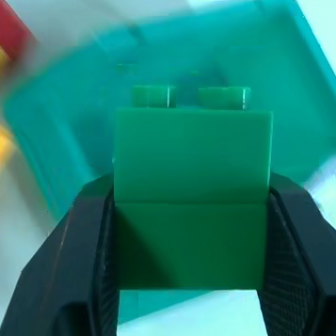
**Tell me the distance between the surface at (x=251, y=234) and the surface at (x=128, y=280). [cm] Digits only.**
2.7

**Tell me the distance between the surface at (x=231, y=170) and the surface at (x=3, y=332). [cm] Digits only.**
4.9

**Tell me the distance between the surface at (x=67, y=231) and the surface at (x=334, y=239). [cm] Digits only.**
4.8

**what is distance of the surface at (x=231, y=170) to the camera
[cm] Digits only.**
7.6

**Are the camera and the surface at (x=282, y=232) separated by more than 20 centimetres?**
no

